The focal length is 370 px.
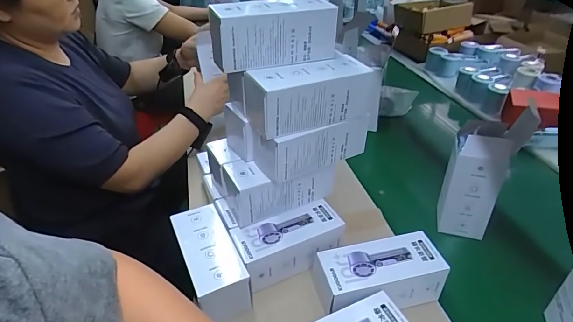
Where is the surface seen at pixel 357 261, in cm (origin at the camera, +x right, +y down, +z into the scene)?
(9.6, 13.5, 49.6)

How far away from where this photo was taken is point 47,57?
2.379 ft

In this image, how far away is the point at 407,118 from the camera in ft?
3.206

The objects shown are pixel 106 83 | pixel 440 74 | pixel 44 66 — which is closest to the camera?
pixel 44 66

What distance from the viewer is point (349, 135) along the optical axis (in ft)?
1.799

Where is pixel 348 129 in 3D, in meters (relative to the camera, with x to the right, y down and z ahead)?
(0.091, -0.046, 0.540)

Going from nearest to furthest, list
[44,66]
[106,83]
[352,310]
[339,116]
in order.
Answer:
[352,310] < [339,116] < [44,66] < [106,83]

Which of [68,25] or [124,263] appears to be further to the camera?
[68,25]

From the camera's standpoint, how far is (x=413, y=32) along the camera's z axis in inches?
55.85

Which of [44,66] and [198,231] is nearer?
[198,231]

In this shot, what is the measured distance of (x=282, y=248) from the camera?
52.2 centimetres

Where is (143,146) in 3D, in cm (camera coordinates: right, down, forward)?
(-29.2, -2.9, 74.9)

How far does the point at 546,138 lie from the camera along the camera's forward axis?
0.809 metres

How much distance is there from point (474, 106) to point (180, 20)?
1.092 meters

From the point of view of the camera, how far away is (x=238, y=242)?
52.9 centimetres

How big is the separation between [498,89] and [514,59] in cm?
31.9

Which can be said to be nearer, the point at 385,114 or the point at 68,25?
the point at 68,25

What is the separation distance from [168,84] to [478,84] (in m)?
0.860

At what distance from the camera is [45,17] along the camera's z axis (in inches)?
25.42

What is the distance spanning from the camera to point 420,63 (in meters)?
1.300

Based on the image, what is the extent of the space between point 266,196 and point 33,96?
0.472 m

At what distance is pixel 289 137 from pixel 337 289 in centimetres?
20.4

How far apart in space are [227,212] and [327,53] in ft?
0.942
